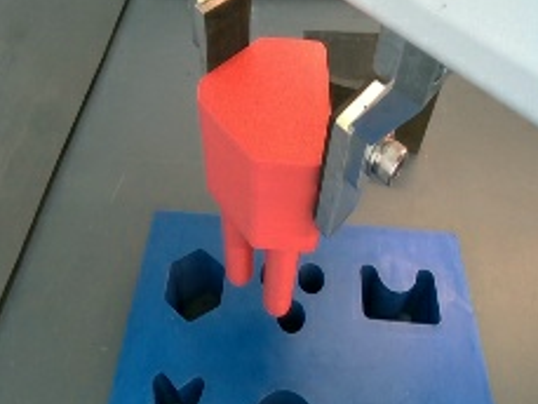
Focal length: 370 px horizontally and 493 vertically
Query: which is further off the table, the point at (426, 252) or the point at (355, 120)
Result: the point at (355, 120)
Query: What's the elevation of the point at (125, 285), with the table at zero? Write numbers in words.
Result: zero inches
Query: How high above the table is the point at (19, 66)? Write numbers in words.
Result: two inches
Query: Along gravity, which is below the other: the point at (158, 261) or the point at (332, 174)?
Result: the point at (158, 261)
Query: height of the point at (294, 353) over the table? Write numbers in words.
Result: two inches
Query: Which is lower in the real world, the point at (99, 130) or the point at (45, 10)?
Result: the point at (99, 130)
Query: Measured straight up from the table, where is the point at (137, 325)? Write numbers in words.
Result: two inches
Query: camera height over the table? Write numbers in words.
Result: eleven inches
